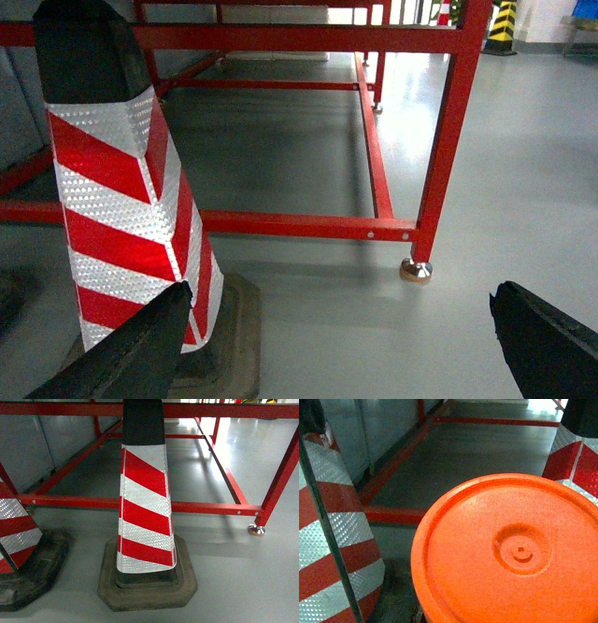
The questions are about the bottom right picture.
1. Between the surface at (x=314, y=522) and the orange round cap @ (x=523, y=574), what's closest to the camera?
orange round cap @ (x=523, y=574)
2. Along the viewing direction, how far away is the surface at (x=374, y=594) in millimetres? Digits only.
670
3. How far would I have to move to get from the orange round cap @ (x=523, y=574) to the surface at (x=319, y=534) in a straight line in millimetres? Digits only.
510
4. The surface at (x=346, y=568) vs the surface at (x=378, y=585), which is nearer the lens?
surface at (x=346, y=568)
5. Looking at this photo, what's the depth of the surface at (x=319, y=534) in millimetres? Digits only.
511
6. Let me know the depth of the surface at (x=340, y=518). (Unit: millimetres) Digits only.
546
7. i need the depth for the surface at (x=307, y=560)
(Unit: millimetres) Digits only.
534
8. How far does the surface at (x=374, y=594) sit from the surface at (x=340, y=518) in millimetres? Digits only.
220
